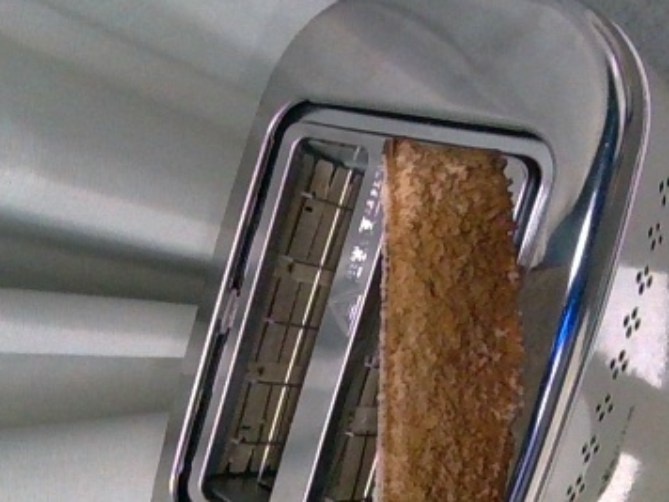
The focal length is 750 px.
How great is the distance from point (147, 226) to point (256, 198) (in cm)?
9.0

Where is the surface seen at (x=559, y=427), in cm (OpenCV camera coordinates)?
(6.2, 4.9, 20.3)

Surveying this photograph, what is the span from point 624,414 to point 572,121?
9.6 cm

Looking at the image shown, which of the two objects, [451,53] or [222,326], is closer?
[451,53]

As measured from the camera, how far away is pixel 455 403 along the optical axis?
0.081 m

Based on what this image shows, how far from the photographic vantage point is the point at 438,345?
0.083 meters

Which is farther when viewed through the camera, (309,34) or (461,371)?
(309,34)

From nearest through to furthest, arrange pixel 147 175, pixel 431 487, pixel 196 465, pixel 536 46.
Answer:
pixel 431 487 → pixel 536 46 → pixel 196 465 → pixel 147 175

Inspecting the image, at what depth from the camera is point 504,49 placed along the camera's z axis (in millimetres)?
227

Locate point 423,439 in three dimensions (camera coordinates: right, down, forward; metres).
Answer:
(0.010, 0.020, 0.080)

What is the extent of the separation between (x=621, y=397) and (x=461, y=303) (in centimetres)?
16.8

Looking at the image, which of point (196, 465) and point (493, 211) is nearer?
point (493, 211)

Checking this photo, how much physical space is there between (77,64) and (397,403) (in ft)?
1.058

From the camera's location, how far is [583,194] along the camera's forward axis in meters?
0.203

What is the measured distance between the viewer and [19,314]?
324 millimetres

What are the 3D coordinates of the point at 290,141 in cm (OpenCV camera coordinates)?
(-1.6, -3.9, 28.0)

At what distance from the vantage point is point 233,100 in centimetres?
41.5

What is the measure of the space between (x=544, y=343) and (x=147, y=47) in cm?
26.2

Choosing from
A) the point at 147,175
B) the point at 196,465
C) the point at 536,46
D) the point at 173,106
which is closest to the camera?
the point at 536,46

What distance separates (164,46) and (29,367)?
16.9cm

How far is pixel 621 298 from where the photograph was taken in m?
0.213

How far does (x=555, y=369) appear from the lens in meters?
0.199

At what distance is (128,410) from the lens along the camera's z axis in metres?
0.394
